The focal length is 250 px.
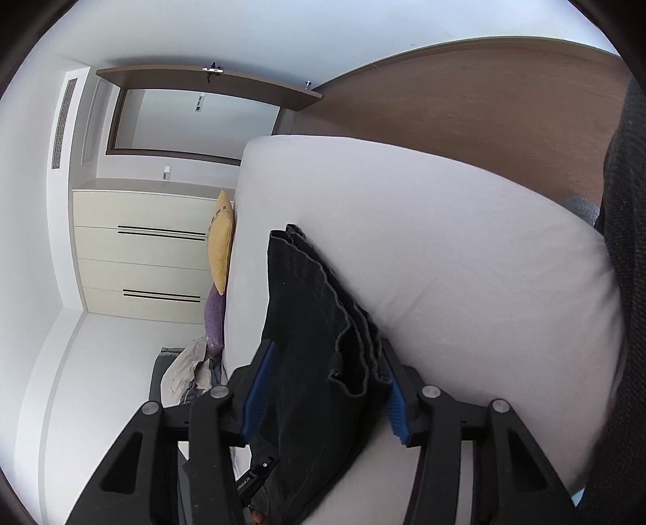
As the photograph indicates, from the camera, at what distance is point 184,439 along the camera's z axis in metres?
0.061

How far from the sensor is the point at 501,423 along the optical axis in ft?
0.174

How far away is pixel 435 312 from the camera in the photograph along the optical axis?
11.3 centimetres

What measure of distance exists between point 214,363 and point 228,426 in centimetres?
138.8

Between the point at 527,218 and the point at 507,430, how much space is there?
79 mm

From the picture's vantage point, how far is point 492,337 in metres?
0.083

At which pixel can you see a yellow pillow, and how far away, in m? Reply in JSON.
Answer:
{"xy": [221, 242], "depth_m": 1.090}

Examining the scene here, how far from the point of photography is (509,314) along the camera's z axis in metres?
0.077

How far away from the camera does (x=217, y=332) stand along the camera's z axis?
1210mm

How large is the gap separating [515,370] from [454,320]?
39 millimetres

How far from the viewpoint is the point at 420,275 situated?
0.407ft

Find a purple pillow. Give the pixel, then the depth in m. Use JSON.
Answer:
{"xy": [213, 318], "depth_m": 1.207}

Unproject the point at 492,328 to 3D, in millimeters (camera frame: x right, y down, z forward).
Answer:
(72, 21, 84)

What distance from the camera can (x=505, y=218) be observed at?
0.080m

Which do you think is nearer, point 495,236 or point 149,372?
point 495,236

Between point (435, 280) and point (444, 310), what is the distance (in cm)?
1.6

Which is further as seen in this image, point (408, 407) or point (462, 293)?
point (462, 293)

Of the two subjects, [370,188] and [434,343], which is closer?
[434,343]

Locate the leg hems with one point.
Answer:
(280, 236)

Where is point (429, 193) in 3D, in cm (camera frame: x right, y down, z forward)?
(5.9, -4.7, 11.9)
